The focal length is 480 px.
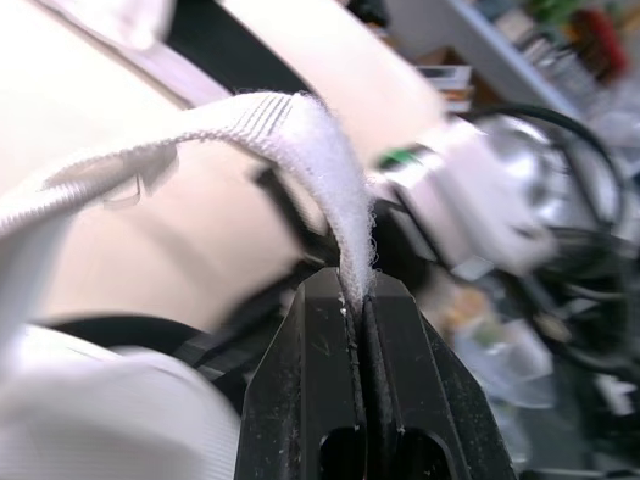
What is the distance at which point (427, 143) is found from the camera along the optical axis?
0.644 ft

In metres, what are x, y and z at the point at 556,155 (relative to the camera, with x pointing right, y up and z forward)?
(0.098, 0.035, 0.202)

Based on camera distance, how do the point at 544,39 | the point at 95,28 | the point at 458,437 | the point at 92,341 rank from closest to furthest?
the point at 458,437 → the point at 92,341 → the point at 95,28 → the point at 544,39

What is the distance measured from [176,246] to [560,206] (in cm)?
17.3

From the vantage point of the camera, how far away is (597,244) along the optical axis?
0.22 meters

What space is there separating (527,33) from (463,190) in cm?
112.9

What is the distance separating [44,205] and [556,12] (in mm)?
1252

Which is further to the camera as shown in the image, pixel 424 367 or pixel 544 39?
pixel 544 39

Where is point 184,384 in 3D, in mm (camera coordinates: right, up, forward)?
(-40, -42, 138)

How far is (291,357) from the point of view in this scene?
0.07 m

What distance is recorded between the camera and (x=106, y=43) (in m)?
0.28

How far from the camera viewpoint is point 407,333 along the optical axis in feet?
0.23

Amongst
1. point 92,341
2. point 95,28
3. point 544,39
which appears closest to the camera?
point 92,341

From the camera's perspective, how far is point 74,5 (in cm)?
26.0

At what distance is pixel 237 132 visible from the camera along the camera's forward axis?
0.07 m

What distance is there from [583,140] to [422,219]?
0.08 metres

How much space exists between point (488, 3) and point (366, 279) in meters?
1.25

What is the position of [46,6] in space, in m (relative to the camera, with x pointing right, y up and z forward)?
(-0.154, 0.132, 0.261)

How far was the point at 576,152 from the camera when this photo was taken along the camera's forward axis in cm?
20.6

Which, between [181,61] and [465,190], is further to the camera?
[181,61]

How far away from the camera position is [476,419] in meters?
0.06

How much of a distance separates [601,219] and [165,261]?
0.20 m

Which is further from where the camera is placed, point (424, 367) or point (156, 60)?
point (156, 60)
